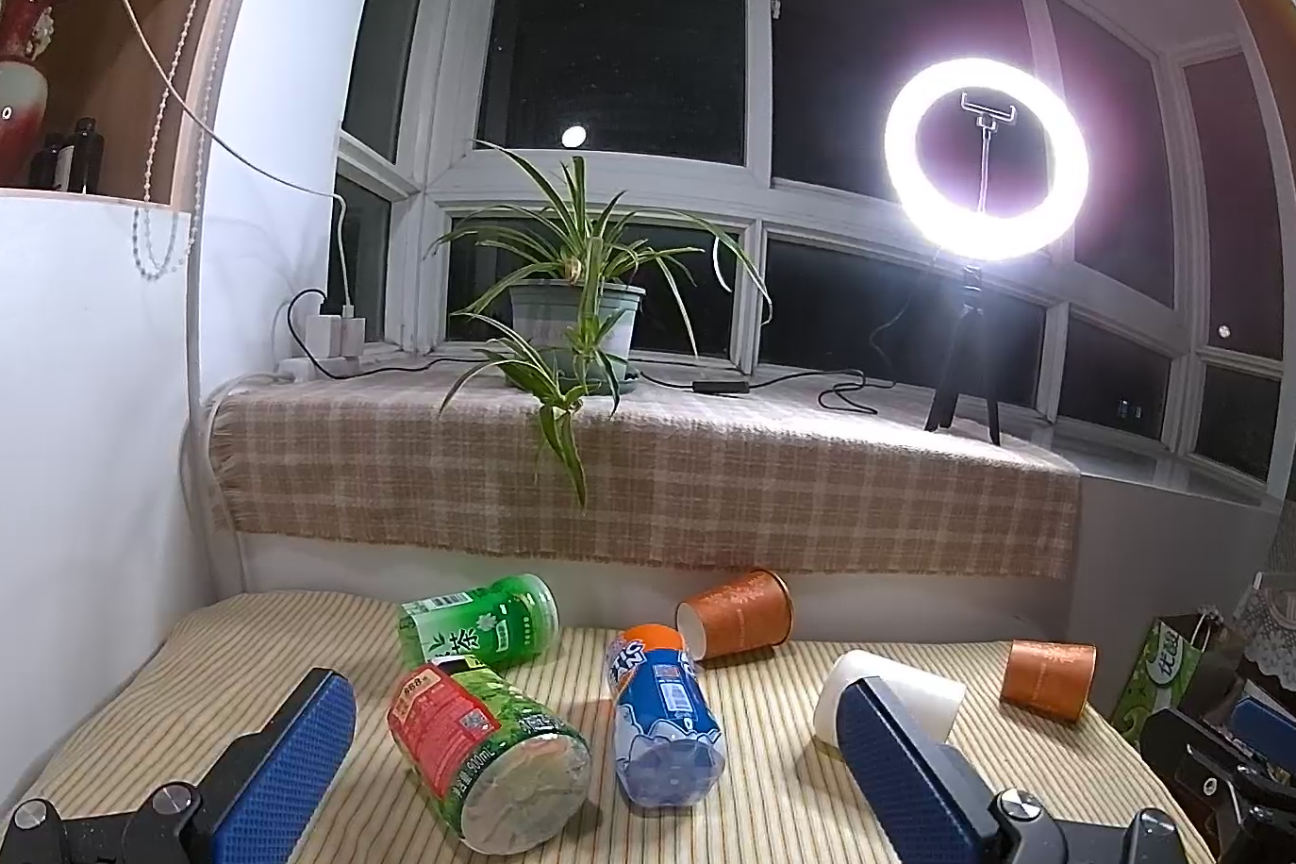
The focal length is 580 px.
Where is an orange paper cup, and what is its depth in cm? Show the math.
Location: (749, 613)
Endpoints: (722, 585), (750, 650)
Size in the image = √((750 − 722)² + (650 − 585)²) = 71 px
Real size ≈ 6.0 cm
Distance from the camera = focal length × real size / size in the image = 580 × 6.0 / 71 = 49.0 cm
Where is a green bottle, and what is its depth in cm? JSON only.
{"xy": [503, 622], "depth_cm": 43.0}
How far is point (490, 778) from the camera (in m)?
0.246
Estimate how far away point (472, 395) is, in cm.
52.0
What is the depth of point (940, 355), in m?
1.204
